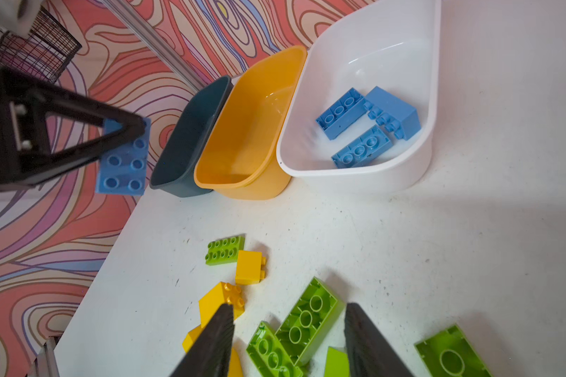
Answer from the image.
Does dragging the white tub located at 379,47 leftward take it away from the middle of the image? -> no
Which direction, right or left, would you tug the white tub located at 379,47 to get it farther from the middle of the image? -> right
